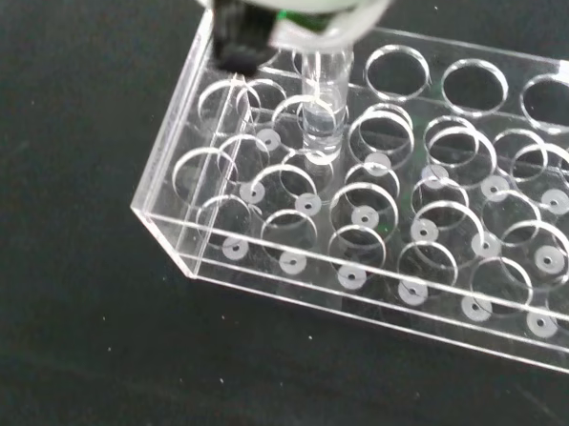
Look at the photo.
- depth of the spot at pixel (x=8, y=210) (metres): 0.250
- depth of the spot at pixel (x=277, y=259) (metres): 0.231
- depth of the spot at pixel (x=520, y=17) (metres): 0.273
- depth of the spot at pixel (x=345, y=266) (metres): 0.229
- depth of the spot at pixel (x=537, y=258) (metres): 0.223
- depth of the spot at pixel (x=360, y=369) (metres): 0.218
